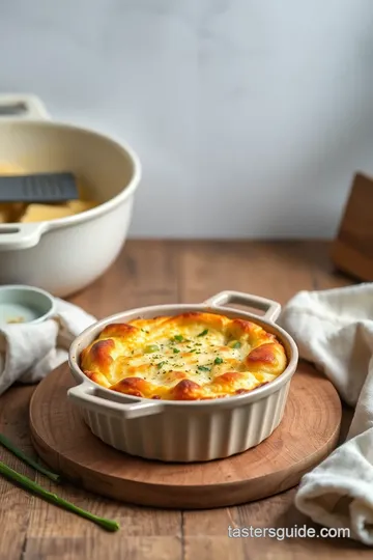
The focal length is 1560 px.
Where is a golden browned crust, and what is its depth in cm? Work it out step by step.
Position in the image: (183, 358)
Edges: (80, 362), (285, 356)
Span in pixels = √((285 - 80)² + (362 - 356)²) = 205 px
Actual span ≈ 13.9 cm
Distance = focal length · actual span / span in pixels = 1560 · 13.9 / 205 = 105.8 cm
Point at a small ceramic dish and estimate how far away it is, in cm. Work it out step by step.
Position in the image: (185, 417)
Edges: (82, 415), (293, 373)
Span in pixels = √((293 - 82)² + (415 - 373)²) = 215 px
Actual span ≈ 14.1 cm
Distance = focal length · actual span / span in pixels = 1560 · 14.1 / 215 = 102.3 cm
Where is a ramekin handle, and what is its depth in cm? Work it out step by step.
Position in the image: (111, 406)
Edges: (67, 394), (162, 411)
Span in pixels = √((162 - 67)² + (411 - 394)²) = 97 px
Actual span ≈ 6.1 cm
Distance = focal length · actual span / span in pixels = 1560 · 6.1 / 97 = 98.1 cm
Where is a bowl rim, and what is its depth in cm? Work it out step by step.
Position in the image: (180, 309)
Edges: (68, 351), (296, 359)
Span in pixels = √((296 - 68)² + (359 - 351)²) = 228 px
Actual span ≈ 15.5 cm
Distance = focal length · actual span / span in pixels = 1560 · 15.5 / 228 = 106.1 cm
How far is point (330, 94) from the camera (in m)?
1.381
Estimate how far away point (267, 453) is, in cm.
104.4
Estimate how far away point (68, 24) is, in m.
1.342
